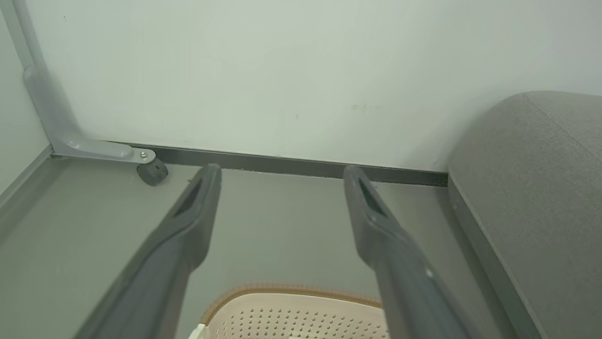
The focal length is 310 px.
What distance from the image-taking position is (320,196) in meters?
0.781

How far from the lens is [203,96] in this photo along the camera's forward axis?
654 mm

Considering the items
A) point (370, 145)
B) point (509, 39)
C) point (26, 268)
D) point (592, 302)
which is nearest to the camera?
point (592, 302)

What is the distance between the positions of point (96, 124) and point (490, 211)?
0.859m

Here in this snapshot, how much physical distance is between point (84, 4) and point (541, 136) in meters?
0.831

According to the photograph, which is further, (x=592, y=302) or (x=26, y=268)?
(x=26, y=268)

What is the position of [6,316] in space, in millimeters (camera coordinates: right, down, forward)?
(-476, 239, 449)

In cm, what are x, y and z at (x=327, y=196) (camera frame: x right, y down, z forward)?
(6.6, 6.8, 78.5)

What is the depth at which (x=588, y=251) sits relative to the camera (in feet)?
1.410

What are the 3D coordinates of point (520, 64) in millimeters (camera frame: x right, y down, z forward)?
(447, -214, 640)

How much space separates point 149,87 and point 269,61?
263 millimetres

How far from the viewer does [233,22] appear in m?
0.556

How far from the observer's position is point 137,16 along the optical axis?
537mm

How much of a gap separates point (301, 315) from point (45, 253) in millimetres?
489

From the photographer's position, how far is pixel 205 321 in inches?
14.57

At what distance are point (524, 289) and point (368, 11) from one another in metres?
0.538

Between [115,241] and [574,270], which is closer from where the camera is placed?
[574,270]

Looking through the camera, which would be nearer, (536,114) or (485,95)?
(536,114)

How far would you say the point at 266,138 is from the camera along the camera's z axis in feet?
2.437

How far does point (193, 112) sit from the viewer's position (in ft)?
2.227

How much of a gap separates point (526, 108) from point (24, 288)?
0.952 meters

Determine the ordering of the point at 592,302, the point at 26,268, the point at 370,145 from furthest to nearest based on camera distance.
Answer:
the point at 370,145 > the point at 26,268 > the point at 592,302

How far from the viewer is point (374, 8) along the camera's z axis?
21.83 inches
